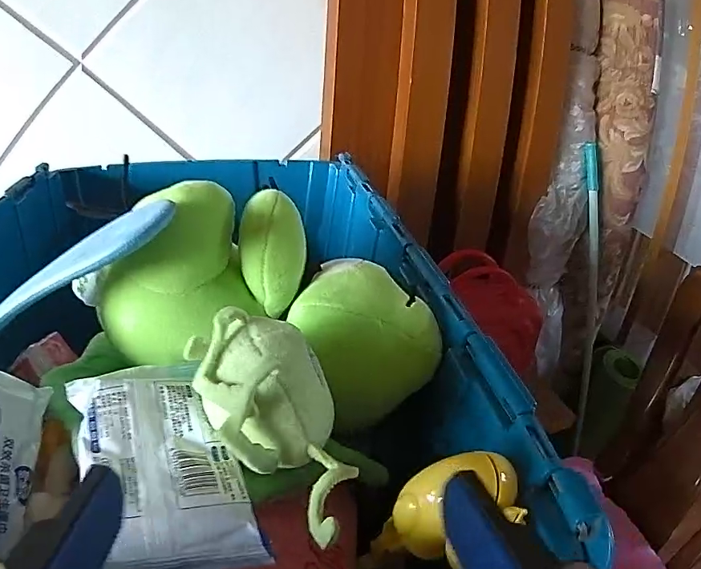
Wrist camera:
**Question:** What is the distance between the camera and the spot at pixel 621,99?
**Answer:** 96.4 centimeters.

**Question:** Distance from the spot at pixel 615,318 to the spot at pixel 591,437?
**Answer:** 34.5 centimeters.

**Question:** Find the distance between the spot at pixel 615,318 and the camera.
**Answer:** 129.3 centimeters.

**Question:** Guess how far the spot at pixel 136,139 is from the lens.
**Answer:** 81.6 centimeters.

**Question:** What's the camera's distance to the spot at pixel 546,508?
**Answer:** 17.0 centimeters.

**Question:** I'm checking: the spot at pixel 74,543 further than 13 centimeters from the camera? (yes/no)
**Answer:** No.

